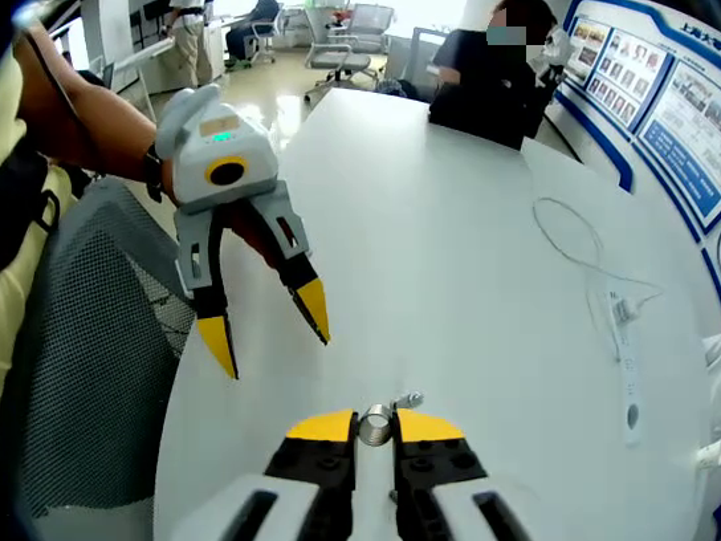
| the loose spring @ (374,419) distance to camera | 11.2 cm. |
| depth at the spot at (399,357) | 25.8 cm. |
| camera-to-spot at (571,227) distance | 41.0 cm. |
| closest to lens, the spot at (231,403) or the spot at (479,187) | The spot at (231,403). |
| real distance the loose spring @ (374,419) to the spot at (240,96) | 300.8 cm. |
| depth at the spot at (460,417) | 22.8 cm. |
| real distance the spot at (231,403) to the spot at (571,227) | 58.6 cm. |
